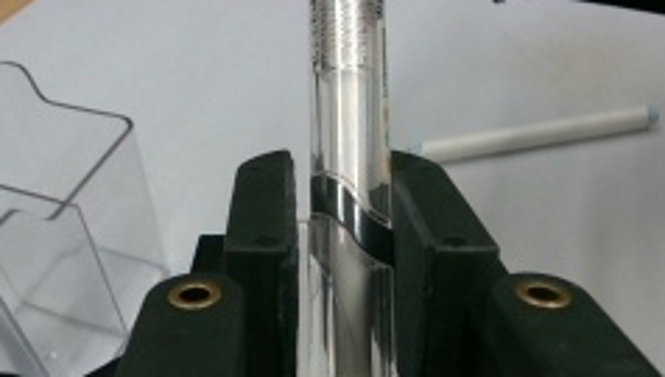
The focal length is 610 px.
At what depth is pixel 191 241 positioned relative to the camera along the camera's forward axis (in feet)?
0.974

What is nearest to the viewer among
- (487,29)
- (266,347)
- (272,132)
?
(266,347)

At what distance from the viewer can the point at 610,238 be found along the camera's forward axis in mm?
301

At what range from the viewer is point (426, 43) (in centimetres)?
43.6

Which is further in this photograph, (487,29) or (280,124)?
(487,29)

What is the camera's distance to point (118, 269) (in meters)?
0.235

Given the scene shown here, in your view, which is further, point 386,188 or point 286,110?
point 286,110

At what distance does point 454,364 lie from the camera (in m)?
0.074

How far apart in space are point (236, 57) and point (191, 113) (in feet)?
0.220

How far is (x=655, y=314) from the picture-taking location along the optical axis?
26.8 cm

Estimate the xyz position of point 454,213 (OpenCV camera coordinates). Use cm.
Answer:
(1.5, 0.3, 7.9)

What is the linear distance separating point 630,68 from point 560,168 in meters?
0.121

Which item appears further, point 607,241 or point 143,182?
point 607,241

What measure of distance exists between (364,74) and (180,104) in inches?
12.50

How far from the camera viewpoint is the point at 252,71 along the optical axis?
409 millimetres

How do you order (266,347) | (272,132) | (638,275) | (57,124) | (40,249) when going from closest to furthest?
1. (266,347)
2. (40,249)
3. (57,124)
4. (638,275)
5. (272,132)

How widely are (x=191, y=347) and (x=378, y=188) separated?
33mm

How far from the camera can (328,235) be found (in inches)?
3.07

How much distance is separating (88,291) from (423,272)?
0.178m

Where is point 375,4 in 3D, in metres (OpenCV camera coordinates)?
(0.006, -0.026, 0.087)

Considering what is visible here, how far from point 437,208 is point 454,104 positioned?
313 millimetres

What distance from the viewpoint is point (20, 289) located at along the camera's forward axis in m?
0.179

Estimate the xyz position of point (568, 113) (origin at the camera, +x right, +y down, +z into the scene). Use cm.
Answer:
(14.0, -4.5, 37.6)
